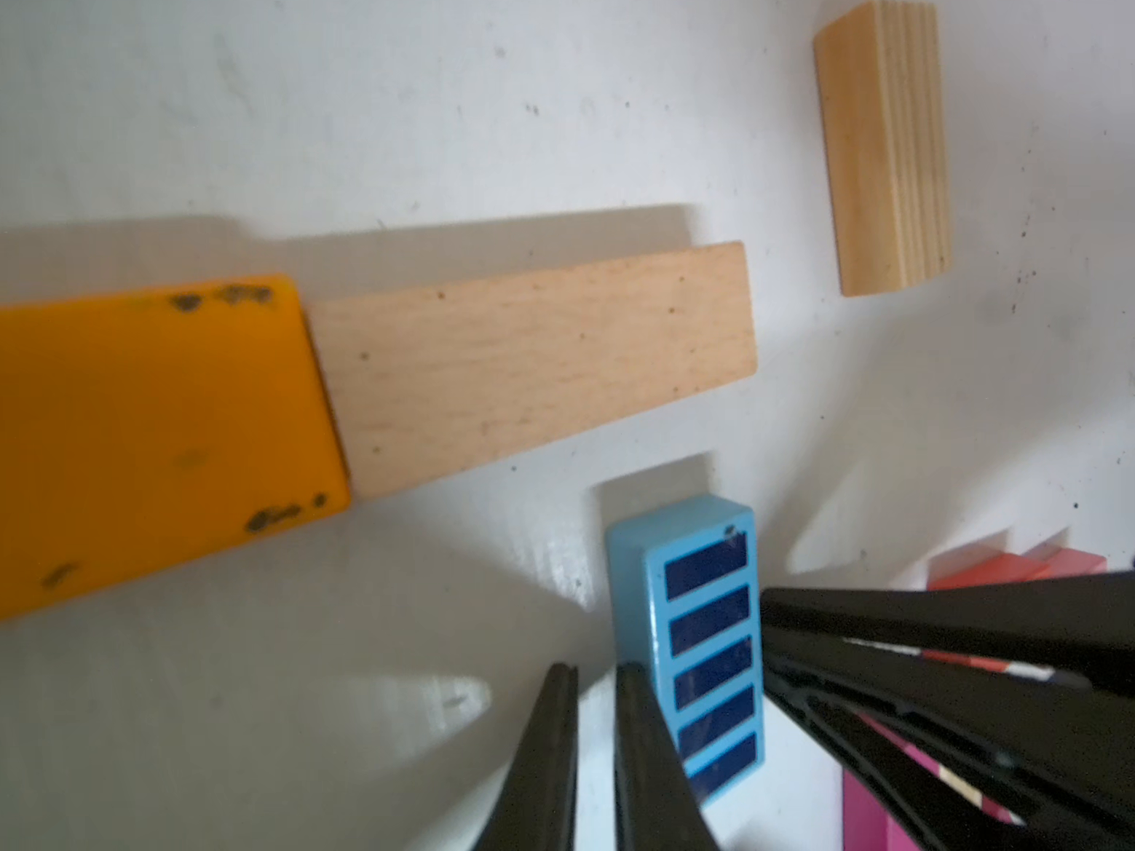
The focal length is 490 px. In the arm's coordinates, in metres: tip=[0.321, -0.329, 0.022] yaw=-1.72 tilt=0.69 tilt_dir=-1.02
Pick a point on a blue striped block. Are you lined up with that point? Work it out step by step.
Blue striped block: pixel (704, 642)
Where the gripper would land, going straight down: (590, 678)
Gap right in the image ~ 0.016 m
Gap up in the image ~ 0.009 m
Image right, in the arm's axes = (cos(yaw), sin(yaw)) = (cos(-1.72), sin(-1.72)) = (-0.149, -0.989)
Image up, in the arm's axes = (-sin(yaw), cos(yaw)) = (0.989, -0.149)
Move = gap right * image right + gap up * image up = 0.016 * (-0.149, -0.989) + 0.009 * (0.989, -0.149) = (0.007, -0.017) m
Goal = tip + move = (0.321, -0.329) + (0.007, -0.017) = (0.328, -0.346) m
Length of the move = sqrt(0.007**2 + (-0.017)**2) = 0.018 m
Lined up (within 0.02 m)? 0.018 < 0.02, so yes
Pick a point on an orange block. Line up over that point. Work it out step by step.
Orange block: pixel (114, 445)
Where the gripper would land, going straight down: (590, 678)
Gap right in the image ~ -0.066 m
Gap up in the image ~ 0.050 m
Image right, in the arm's axes = (cos(yaw), sin(yaw)) = (cos(-1.72), sin(-1.72)) = (-0.149, -0.989)
Image up, in the arm's axes = (-sin(yaw), cos(yaw)) = (0.989, -0.149)
Move = gap right * image right + gap up * image up = -0.066 * (-0.149, -0.989) + 0.050 * (0.989, -0.149) = (0.059, 0.058) m
Goal = tip + move = (0.321, -0.329) + (0.059, 0.058) = (0.380, -0.271) m
Length of the move = sqrt(0.059**2 + 0.058**2) = 0.083 m
Lined up before the move (within 0.02 m)? 0.083 >= 0.02, so no
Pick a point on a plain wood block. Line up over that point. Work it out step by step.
Plain wood block: pixel (538, 364)
Where the gripper would land, going straight down: (590, 678)
Gap right in the image ~ -0.018 m
Gap up in the image ~ 0.058 m
Image right, in the arm's axes = (cos(yaw), sin(yaw)) = (cos(-1.72), sin(-1.72)) = (-0.149, -0.989)
Image up, in the arm's axes = (-sin(yaw), cos(yaw)) = (0.989, -0.149)
Move = gap right * image right + gap up * image up = -0.018 * (-0.149, -0.989) + 0.058 * (0.989, -0.149) = (0.060, 0.009) m
Goal = tip + move = (0.321, -0.329) + (0.060, 0.009) = (0.381, -0.320) m
Length of the move = sqrt(0.060**2 + 0.009**2) = 0.061 m
Lined up before the move (within 0.02 m)? 0.061 >= 0.02, so no
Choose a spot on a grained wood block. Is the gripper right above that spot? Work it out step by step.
Grained wood block: pixel (882, 143)
Where the gripper would land, going straight down: (590, 678)
Gap right in the image ~ 0.064 m
Gap up in the image ~ 0.107 m
Image right, in the arm's axes = (cos(yaw), sin(yaw)) = (cos(-1.72), sin(-1.72)) = (-0.149, -0.989)
Image up, in the arm's axes = (-sin(yaw), cos(yaw)) = (0.989, -0.149)
Move = gap right * image right + gap up * image up = 0.064 * (-0.149, -0.989) + 0.107 * (0.989, -0.149) = (0.096, -0.079) m
Goal = tip + move = (0.321, -0.329) + (0.096, -0.079) = (0.417, -0.408) m
Length of the move = sqrt(0.096**2 + (-0.079)**2) = 0.124 m
Lined up (within 0.02 m)? 0.124 >= 0.02, so no
